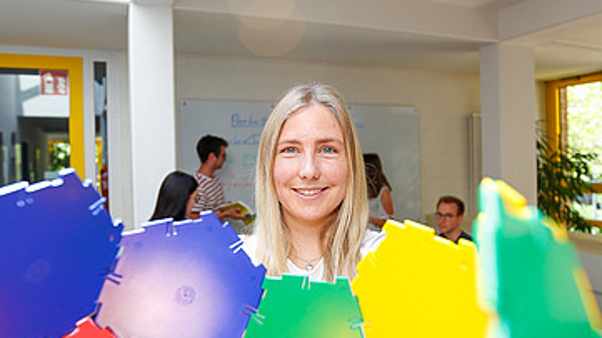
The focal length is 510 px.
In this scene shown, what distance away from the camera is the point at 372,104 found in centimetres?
520

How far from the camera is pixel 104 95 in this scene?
407 centimetres

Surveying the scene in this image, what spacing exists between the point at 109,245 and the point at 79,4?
2839 mm

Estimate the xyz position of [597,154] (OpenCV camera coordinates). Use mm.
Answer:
(3446, -176, 5800)

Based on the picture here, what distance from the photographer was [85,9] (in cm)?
295

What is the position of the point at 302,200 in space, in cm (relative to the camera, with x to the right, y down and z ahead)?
(0, 6, 100)

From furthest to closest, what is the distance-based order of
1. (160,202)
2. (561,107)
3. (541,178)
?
(561,107) → (541,178) → (160,202)

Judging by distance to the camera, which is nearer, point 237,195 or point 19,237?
point 19,237

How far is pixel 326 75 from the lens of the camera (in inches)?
197

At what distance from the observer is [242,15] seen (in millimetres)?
3335

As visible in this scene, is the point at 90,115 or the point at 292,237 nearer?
the point at 292,237

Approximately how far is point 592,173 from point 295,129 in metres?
5.88

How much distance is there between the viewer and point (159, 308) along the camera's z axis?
0.42 metres

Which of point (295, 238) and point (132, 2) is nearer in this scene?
point (295, 238)

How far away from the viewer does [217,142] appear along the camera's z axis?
163 inches

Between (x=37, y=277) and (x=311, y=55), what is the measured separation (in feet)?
14.7

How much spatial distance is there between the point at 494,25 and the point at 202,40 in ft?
7.70

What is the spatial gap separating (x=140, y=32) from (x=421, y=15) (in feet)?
6.70

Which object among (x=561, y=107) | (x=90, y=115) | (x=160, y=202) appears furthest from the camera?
(x=561, y=107)

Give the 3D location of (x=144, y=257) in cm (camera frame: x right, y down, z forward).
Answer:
(-13, 7, 43)

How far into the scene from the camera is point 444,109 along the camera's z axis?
5626 mm

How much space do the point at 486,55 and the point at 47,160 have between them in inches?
142

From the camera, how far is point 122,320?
42 cm
